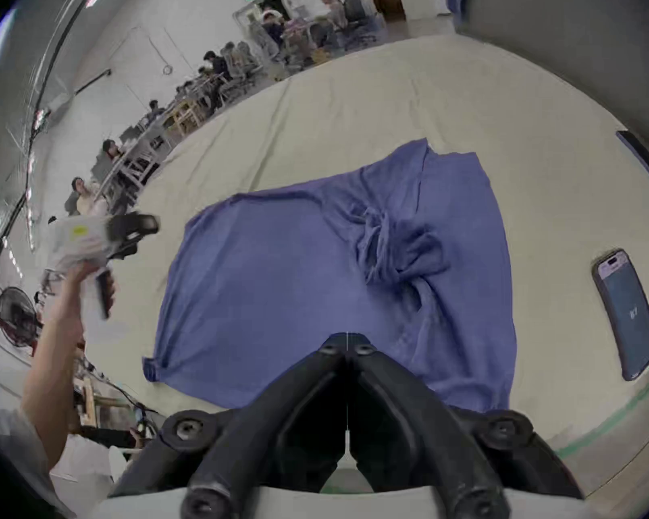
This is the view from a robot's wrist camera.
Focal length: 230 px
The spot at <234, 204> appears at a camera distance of 46.5 cm.
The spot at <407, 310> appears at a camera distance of 23.0 cm.
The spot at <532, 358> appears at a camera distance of 14.4 cm.
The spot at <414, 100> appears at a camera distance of 40.5 cm.
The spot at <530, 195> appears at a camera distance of 20.9 cm.
